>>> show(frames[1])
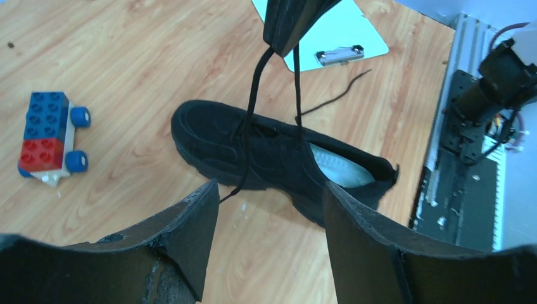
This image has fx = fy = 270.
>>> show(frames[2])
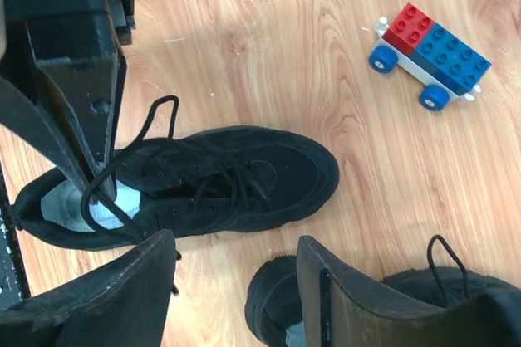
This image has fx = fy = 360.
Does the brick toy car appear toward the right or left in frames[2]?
right
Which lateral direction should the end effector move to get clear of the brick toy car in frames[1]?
right
